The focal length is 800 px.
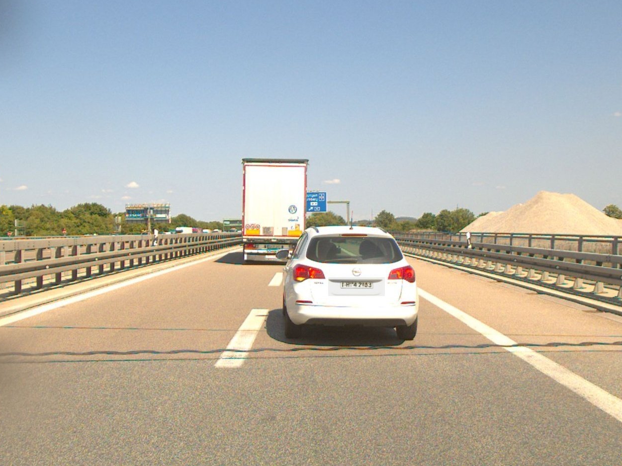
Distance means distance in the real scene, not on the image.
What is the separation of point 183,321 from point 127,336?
1790 mm

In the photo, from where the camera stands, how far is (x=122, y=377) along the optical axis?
7.91 meters

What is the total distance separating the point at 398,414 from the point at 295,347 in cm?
361

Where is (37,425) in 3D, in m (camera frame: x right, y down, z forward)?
(-2.10, 1.41, 6.08)

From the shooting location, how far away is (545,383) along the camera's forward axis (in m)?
8.09

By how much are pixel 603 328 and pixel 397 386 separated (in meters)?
5.86

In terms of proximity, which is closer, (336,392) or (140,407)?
(140,407)

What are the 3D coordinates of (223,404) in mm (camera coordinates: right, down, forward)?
(-747, 1390, 6810)

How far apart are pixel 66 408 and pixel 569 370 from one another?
17.2 ft

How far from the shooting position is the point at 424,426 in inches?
242

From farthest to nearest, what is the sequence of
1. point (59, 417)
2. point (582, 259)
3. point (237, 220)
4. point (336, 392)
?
point (237, 220) > point (582, 259) > point (336, 392) > point (59, 417)

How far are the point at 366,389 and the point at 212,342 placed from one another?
3383 millimetres

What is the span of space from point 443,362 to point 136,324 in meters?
5.24

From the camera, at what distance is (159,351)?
31.5 feet

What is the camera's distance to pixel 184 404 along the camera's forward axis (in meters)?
6.79

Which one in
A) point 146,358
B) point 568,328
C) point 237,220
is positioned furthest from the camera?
point 237,220

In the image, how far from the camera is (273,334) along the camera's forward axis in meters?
11.3

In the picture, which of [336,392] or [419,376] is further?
[419,376]

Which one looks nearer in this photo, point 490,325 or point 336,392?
point 336,392

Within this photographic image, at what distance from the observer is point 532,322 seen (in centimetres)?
1303

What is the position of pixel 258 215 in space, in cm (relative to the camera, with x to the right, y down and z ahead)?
(-208, -64, 3146)

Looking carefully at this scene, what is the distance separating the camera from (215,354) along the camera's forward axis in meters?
9.36

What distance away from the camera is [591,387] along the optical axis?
25.6 feet
